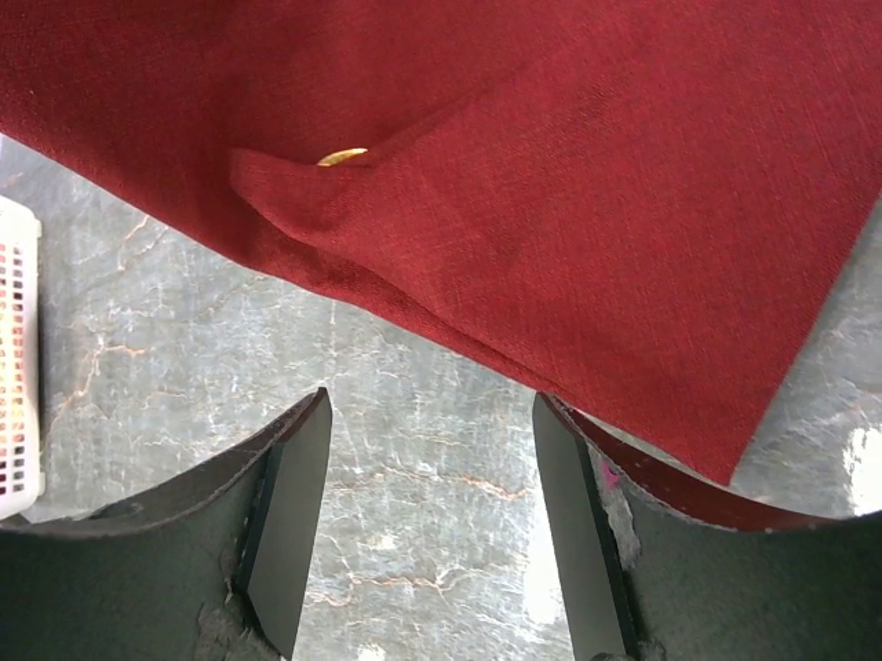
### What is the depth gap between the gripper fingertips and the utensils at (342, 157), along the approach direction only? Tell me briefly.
Roughly 14.5 centimeters.

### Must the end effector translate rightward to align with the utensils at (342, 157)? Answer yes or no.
no

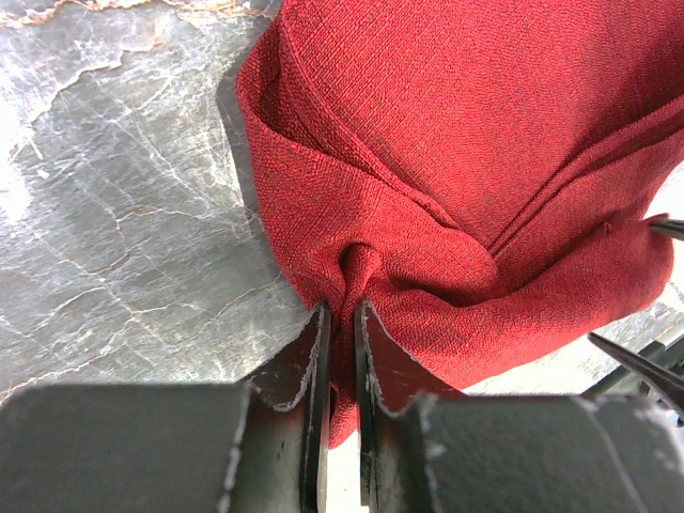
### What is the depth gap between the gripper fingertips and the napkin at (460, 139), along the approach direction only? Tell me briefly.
Roughly 5.3 centimeters.

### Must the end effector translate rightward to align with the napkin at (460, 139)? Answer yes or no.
yes

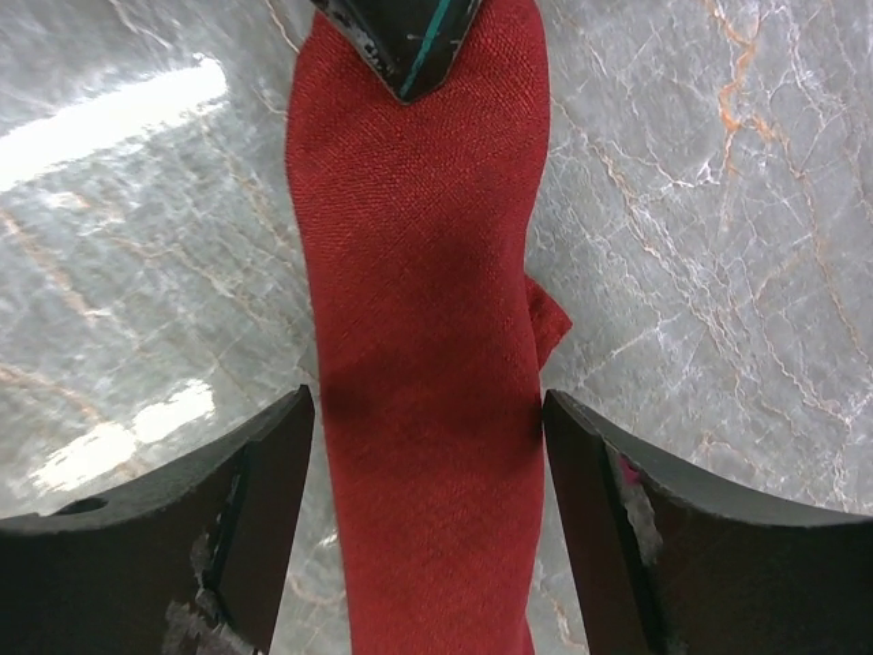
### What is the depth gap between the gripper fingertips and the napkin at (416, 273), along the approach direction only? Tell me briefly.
Roughly 2.0 centimeters.

